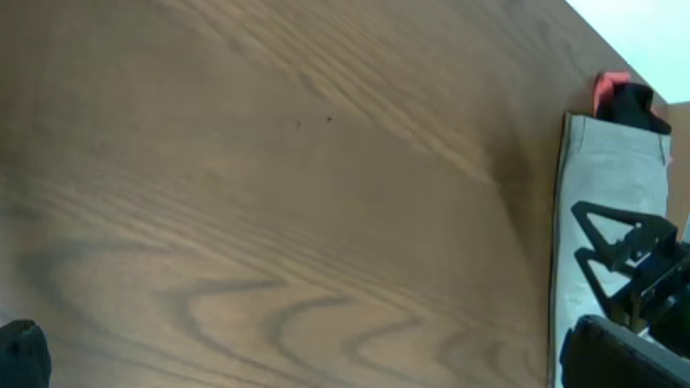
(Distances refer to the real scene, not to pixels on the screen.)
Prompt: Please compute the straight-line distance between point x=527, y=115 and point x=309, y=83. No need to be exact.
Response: The distance is about 15 inches.

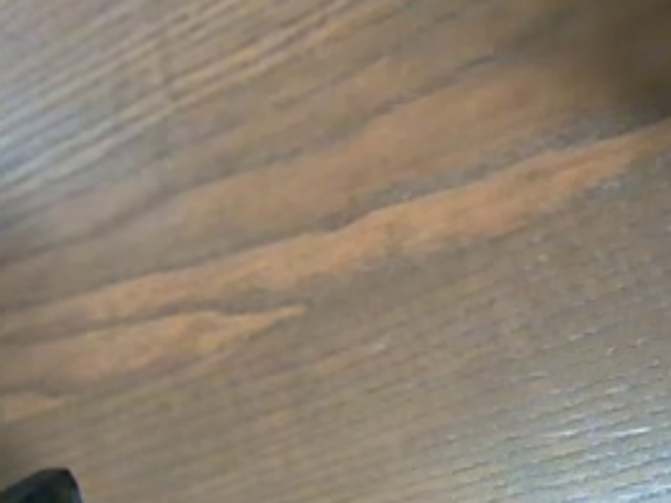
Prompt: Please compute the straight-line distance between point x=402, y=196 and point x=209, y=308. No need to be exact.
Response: The distance is about 3 inches.

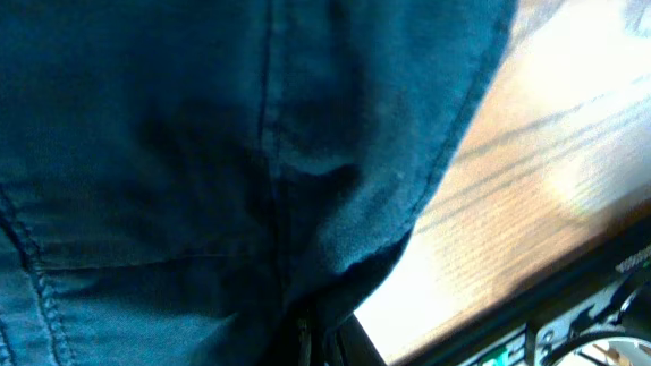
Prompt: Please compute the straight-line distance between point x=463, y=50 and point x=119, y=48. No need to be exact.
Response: The distance is about 5 inches.

